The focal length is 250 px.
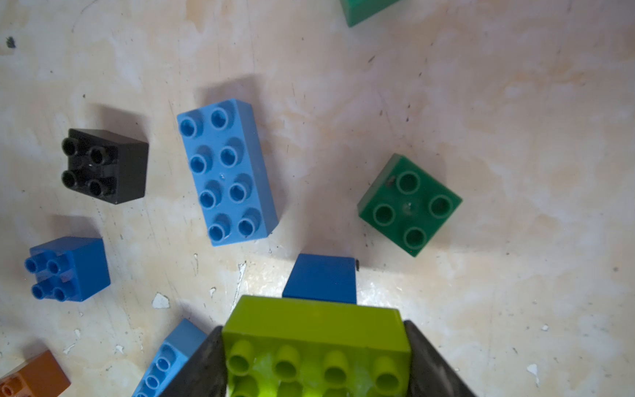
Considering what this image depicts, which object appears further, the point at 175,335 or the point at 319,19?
the point at 175,335

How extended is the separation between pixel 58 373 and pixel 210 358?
214 mm

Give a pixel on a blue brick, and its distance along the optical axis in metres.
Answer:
(321, 277), 0.120 metres

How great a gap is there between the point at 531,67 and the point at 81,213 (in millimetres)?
262

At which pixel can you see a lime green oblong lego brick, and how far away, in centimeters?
[315, 328], 8.5 centimeters

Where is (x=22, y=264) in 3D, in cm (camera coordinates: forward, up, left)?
(17.2, -4.5, 21.4)

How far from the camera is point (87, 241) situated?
0.506 ft

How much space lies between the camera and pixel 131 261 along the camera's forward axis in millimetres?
158

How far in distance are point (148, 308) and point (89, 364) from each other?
0.078 m

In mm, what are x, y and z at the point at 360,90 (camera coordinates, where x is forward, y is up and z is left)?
(121, 49, -21)

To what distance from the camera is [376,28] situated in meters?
0.116

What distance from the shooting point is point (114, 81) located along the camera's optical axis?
0.137m

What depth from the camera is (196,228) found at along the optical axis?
148 millimetres

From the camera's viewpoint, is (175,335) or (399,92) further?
(175,335)

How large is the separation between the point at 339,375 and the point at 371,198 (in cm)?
6.4

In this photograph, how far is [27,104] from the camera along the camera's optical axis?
0.147 meters

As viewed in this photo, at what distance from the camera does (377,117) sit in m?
0.123

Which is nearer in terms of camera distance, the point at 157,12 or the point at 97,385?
the point at 157,12

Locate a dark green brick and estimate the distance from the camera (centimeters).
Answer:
(410, 206), 10.9 centimeters

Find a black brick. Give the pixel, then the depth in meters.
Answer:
(105, 164), 0.124 meters

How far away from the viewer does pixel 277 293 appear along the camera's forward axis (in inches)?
5.85
